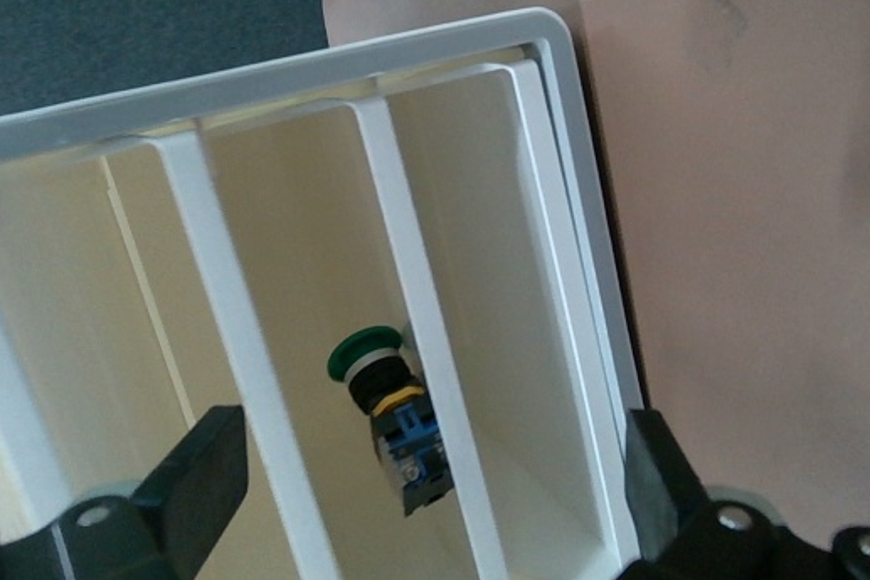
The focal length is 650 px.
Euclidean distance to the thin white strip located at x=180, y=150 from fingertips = 0.124m.
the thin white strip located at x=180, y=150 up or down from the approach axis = Up.
